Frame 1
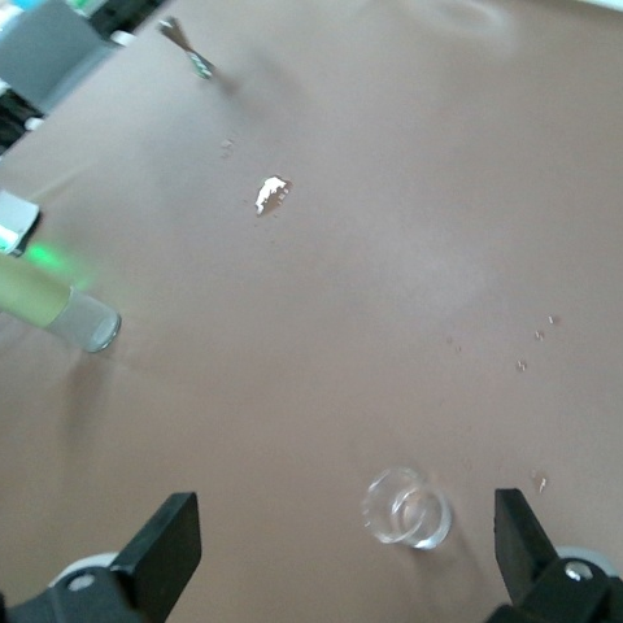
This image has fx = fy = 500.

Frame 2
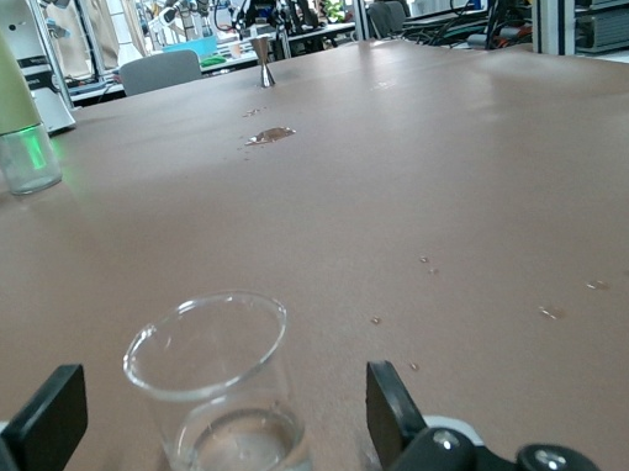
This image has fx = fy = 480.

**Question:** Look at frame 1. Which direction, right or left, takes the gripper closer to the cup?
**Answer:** right

